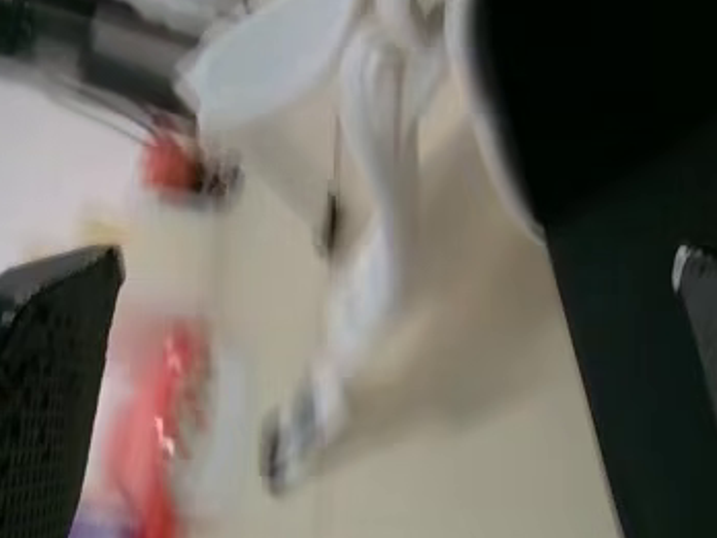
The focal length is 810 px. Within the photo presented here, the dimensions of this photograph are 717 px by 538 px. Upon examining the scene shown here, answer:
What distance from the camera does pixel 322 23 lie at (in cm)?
18.7

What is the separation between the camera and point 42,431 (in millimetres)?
73

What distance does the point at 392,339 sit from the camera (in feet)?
0.859

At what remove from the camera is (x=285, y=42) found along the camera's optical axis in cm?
19.9

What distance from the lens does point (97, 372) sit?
90 millimetres

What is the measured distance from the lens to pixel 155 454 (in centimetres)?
46.8

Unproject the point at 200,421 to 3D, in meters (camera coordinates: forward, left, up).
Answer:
(0.471, 0.091, -0.087)

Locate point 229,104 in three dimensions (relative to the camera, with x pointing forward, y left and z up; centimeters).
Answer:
(21.2, 3.4, 4.4)

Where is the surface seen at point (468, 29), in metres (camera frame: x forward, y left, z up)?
(0.131, -0.018, 0.039)

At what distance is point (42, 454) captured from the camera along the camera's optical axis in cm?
7.3

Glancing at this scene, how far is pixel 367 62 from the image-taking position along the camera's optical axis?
0.169 meters

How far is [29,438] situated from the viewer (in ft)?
0.231
